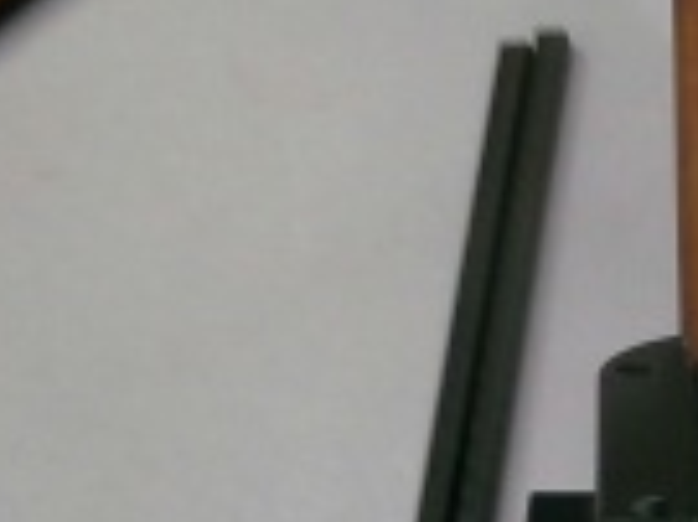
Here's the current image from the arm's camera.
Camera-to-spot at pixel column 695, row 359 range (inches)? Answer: 3.6 in
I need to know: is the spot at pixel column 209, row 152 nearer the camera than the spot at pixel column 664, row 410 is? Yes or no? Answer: No
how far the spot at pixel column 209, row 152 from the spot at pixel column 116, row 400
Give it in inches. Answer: 2.1 in
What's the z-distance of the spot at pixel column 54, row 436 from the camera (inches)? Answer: 7.8 in
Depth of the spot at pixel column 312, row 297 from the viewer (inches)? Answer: 7.8 in
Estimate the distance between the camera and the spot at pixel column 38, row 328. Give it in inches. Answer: 8.4 in
